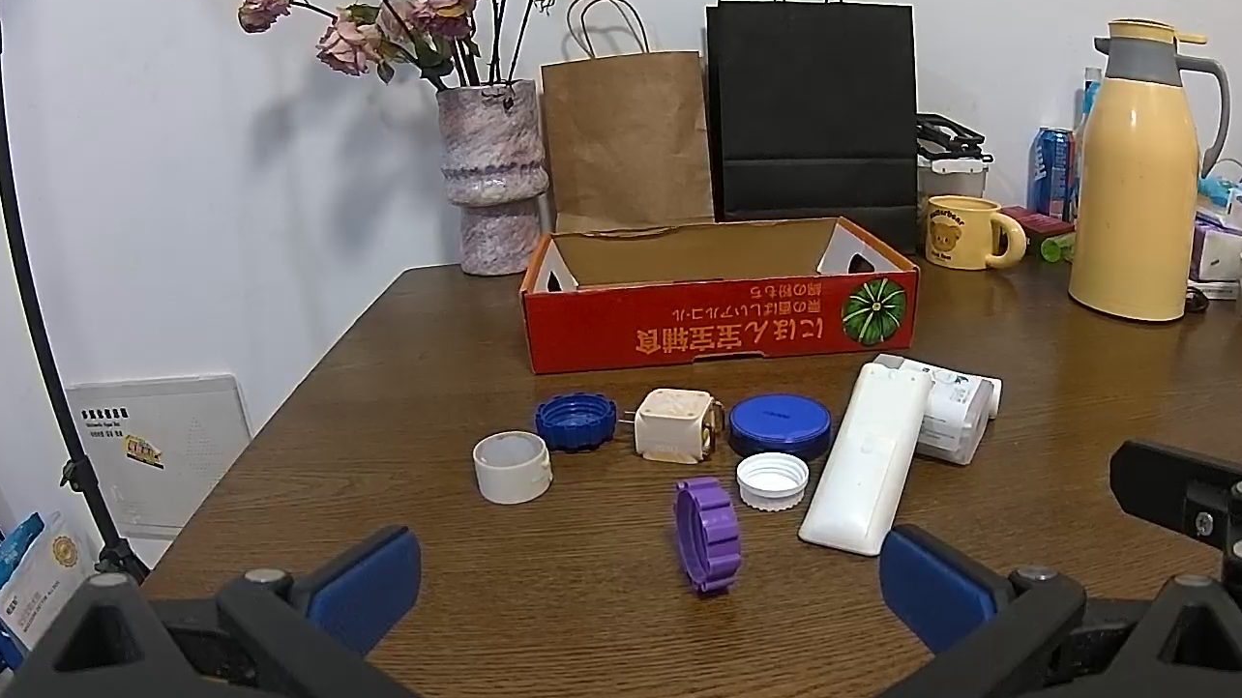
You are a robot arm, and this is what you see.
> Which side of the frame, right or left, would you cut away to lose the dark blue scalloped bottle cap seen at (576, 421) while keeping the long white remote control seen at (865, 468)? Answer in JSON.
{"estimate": "left"}
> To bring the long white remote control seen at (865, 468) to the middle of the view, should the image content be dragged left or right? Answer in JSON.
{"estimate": "left"}
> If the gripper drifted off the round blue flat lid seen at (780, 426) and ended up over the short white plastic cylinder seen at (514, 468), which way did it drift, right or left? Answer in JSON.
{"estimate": "left"}
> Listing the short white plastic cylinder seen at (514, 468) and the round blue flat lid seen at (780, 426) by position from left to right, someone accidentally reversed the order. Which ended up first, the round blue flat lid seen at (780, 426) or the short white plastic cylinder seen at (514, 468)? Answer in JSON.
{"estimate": "the round blue flat lid"}
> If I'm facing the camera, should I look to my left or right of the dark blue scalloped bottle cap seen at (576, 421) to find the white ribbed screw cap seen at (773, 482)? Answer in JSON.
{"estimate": "left"}
